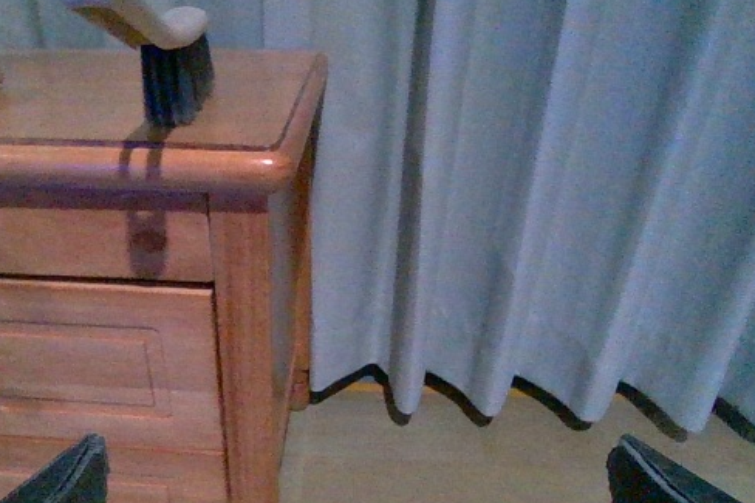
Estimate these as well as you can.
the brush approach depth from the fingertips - 36cm
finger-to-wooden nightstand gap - 38cm
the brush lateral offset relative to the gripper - left by 9cm
